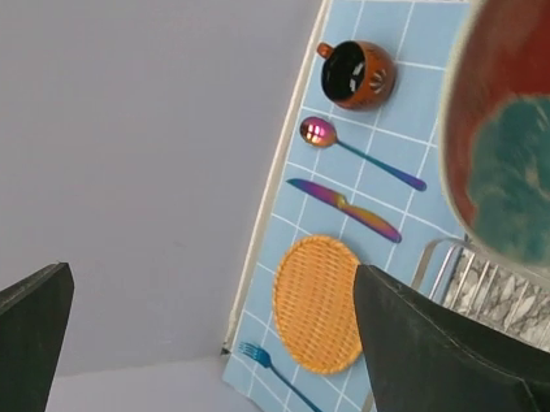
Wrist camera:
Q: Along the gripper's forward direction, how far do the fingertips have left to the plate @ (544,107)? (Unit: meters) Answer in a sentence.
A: The gripper's remaining advance to be level with the plate @ (544,107) is 0.125m.
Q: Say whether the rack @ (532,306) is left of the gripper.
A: No
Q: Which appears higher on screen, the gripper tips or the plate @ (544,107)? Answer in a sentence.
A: In the image, the plate @ (544,107) appears higher than the gripper tips.
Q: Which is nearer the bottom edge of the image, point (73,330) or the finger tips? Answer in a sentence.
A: Point (73,330) is nearer the bottom of the image than the finger tips.
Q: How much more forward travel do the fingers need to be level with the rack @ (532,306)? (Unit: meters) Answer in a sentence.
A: Along where the gripper points, the separation between its tips and the rack @ (532,306) is 0.153m.
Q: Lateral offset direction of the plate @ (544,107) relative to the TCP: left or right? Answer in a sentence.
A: Horizontally, the plate @ (544,107) is offset from the gripper to the right.
